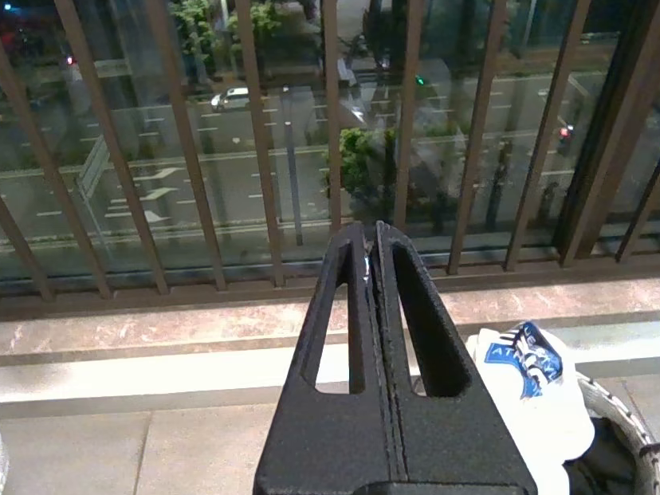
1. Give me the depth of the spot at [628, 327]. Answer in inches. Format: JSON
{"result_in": 47.6}
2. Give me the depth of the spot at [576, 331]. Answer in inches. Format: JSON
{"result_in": 47.7}
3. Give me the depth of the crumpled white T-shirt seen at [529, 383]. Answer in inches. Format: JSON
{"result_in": 32.2}
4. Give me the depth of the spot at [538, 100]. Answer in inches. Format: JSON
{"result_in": 36.0}
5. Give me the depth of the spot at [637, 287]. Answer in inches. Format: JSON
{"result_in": 46.2}
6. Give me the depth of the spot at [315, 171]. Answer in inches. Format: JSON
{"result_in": 38.6}
